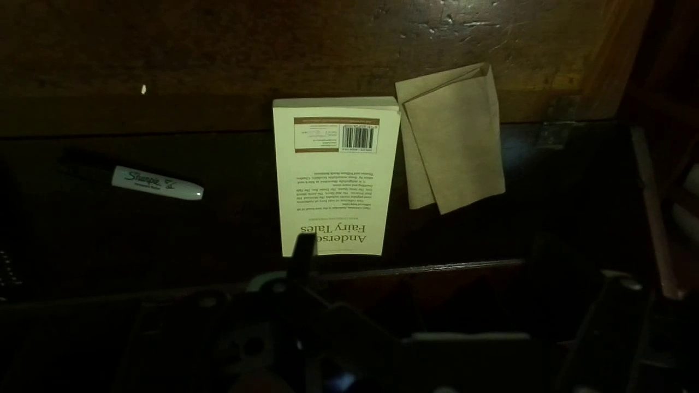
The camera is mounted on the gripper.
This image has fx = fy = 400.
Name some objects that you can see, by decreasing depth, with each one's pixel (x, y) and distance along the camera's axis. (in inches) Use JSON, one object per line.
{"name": "brown folded napkin", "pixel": [450, 119], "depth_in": 17.6}
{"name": "white paperback book", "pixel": [335, 157], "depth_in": 16.7}
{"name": "black sharpie marker", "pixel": [122, 177], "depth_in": 16.4}

